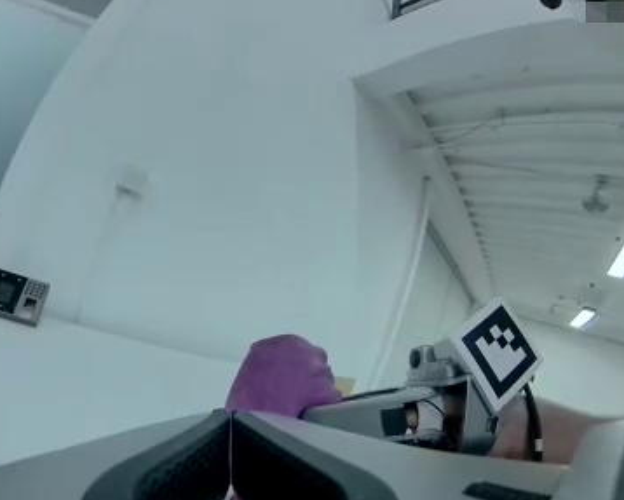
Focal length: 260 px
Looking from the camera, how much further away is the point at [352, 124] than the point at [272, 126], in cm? 44.6 cm
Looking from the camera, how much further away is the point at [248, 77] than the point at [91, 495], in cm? 102.2 cm
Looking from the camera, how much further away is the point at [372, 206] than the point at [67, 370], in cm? 144.1 cm
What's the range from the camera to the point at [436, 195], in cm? 263.3 cm
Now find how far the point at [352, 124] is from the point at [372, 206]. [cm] 51.4 cm
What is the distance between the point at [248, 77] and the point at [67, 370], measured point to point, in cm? 124.9 cm
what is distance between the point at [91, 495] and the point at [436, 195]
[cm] 295.3 cm
